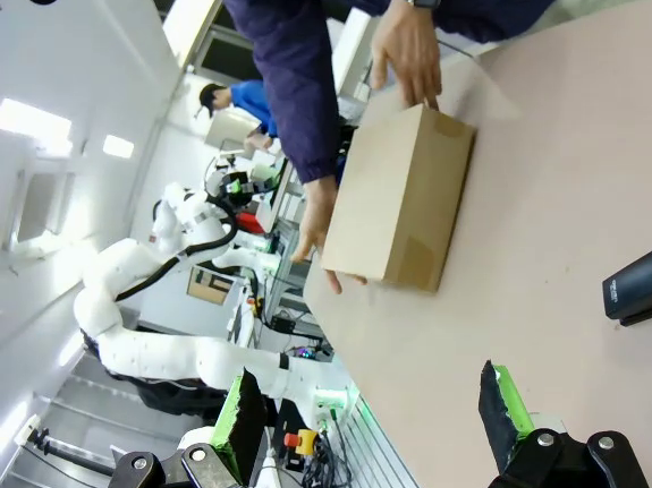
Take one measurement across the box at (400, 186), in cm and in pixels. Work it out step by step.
Real size ≈ 23.6 cm
Edge pixels: (378, 280), (421, 105)
Apparent size = √((421 − 378)² + (280 − 105)²) = 180 px
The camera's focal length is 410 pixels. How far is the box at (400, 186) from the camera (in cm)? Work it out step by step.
Depth = focal length × real size ÷ apparent size = 410 × 23.6 ÷ 180 = 53.8 cm
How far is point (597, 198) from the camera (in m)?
0.334
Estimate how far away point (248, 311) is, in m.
2.645
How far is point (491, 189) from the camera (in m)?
0.492
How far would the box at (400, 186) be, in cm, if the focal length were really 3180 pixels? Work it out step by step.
Depth = focal length × real size ÷ apparent size = 3180 × 23.6 ÷ 180 = 416.9 cm
